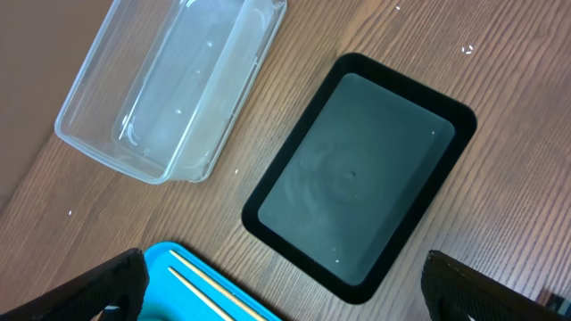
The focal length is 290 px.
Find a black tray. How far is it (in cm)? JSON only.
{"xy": [379, 150], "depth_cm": 38.4}
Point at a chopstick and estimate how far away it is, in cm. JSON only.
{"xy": [181, 259], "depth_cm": 41.6}
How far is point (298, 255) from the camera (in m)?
0.388
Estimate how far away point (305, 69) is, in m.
0.424
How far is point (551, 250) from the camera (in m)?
0.331
